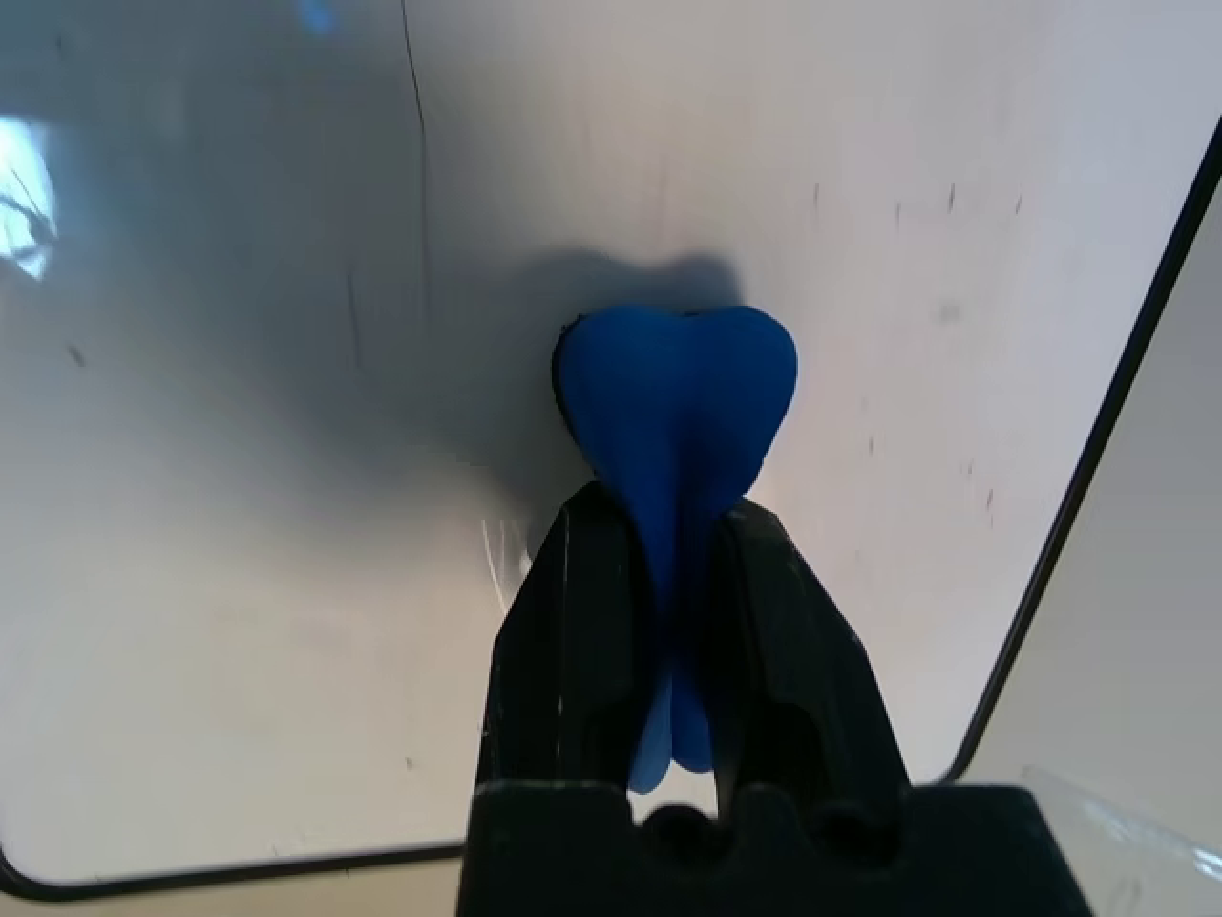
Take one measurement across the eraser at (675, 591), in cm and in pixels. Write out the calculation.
Physical size ≈ 6.9 cm
Edges: (675, 312), (675, 761)
Size in the image = 761 - 312 = 449 px
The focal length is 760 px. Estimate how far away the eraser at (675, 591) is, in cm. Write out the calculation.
Depth = focal length * physical size / size in the image = 760 * 6.9 / 449 = 11.7 cm
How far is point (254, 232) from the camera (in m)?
0.107
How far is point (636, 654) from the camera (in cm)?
8.7
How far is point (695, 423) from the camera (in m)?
0.109
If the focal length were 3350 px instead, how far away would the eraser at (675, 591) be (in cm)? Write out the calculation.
Depth = focal length * physical size / size in the image = 3350 * 6.9 / 449 = 51.5 cm
